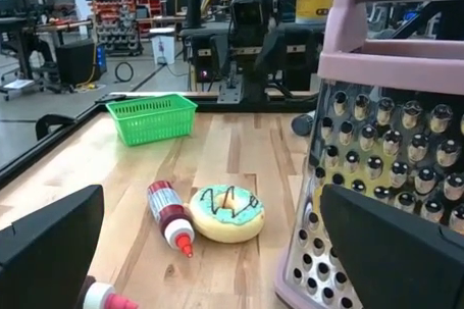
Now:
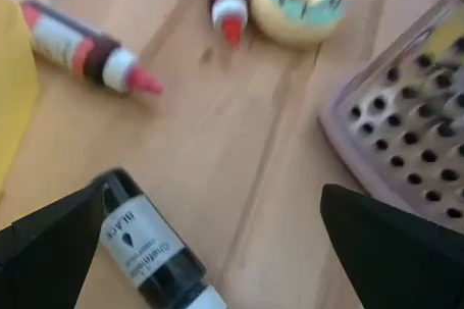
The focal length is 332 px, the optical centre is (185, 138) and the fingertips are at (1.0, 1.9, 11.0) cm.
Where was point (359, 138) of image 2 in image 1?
[310, 295]
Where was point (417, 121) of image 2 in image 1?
[336, 262]
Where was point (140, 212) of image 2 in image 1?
out of view
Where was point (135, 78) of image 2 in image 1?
[112, 304]
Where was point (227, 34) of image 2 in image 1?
[182, 249]
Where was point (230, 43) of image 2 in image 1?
[186, 255]
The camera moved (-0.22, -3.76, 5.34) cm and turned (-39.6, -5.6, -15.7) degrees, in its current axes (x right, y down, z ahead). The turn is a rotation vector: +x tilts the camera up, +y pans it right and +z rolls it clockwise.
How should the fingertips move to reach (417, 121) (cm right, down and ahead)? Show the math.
Match in image 1: (336, 262)
Lens distortion: small
Corrected for the turn = (336, 262) rotated by (39.6, 5.6, 15.7) degrees = (361, 68)
Shift in x = 361 − 417 = -56 px
Pixels from centre = 361 − 185 = 176 px
Depth = (focal length × move right − pixels from centre × move ahead) / shift = (332 × (-0.22) − 176 × 5.34) / (-56) = (-73.04 − 939.84) / (-56) = -1012.88 / (-56) = 18.1 cm
Right of the camera ≈ 12.9 cm
Down from the camera ≈ -0.9 cm
Offset = (right, down, depth) − fingertips = (12.9, -0.9, 18.1) − (1.0, 1.9, 11.0) = (11.9, -2.8, 7.1) cm
Between the fingers? no
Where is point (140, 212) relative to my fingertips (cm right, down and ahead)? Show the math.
Match in image 1: out of view, so can't triangulate
Estimated depth ≈ 17.4 cm
Right of the camera = (x − centre x) × depth / focal length = (140 − 185) × 17.4 / 332 = -2.4 cm
Down from the camera = (y − centre y) × depth / focal length = (212 − 138) × 17.4 / 332 = 3.9 cm
Offset = (right, down, depth) − fingertips = (-2.4, 3.9, 17.4) − (1.0, 1.9, 11.0) = (-3.4, 2.0, 6.4) cm
Between the fingers? no
